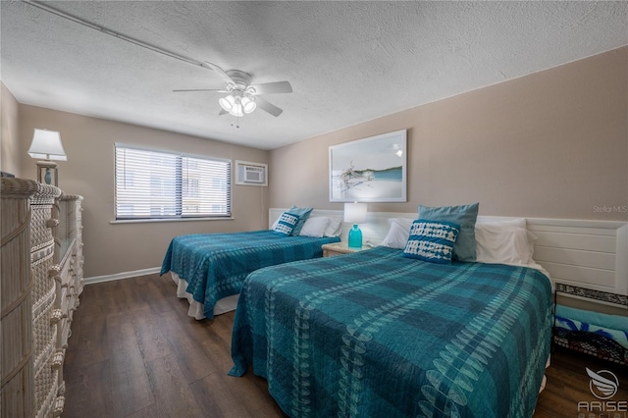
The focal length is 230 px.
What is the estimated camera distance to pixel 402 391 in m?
0.72

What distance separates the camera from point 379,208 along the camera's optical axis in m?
3.21

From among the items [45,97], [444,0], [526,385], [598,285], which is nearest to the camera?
[526,385]

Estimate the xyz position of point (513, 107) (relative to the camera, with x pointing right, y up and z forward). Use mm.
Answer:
(1853, 942, 2168)

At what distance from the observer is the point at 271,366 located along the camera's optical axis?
1.30m

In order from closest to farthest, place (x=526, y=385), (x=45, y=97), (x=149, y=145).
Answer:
(x=526, y=385) < (x=45, y=97) < (x=149, y=145)

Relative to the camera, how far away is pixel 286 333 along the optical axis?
1.19 meters

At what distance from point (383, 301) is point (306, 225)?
265 centimetres

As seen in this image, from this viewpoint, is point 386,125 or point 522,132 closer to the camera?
point 522,132

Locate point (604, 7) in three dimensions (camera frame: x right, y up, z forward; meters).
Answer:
(1.73, 1.20, 1.39)

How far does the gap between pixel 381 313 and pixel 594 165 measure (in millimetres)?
2208

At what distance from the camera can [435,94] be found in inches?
99.0

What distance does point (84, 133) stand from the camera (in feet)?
10.3

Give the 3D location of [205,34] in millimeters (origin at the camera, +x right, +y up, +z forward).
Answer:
(-758, 1218, 1634)

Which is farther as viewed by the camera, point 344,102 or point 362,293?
point 344,102

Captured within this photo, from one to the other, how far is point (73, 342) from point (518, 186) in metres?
4.03

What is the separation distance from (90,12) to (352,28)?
1673mm

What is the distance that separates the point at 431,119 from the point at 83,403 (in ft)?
12.1

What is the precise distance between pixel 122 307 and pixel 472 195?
3.89 meters

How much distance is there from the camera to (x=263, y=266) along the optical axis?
103 inches

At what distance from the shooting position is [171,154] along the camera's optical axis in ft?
12.8

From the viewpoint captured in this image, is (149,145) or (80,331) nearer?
(80,331)

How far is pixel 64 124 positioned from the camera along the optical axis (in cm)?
301
